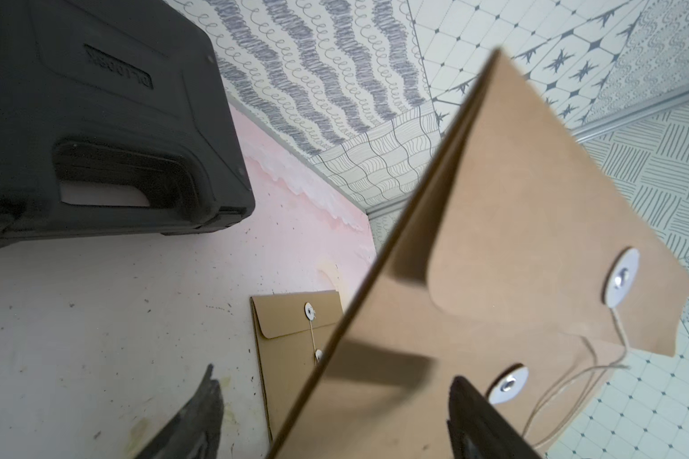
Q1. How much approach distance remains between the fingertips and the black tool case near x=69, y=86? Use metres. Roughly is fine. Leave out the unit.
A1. 0.12

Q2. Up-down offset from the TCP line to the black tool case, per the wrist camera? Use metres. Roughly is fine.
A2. up by 0.08

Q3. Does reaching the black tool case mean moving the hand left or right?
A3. left

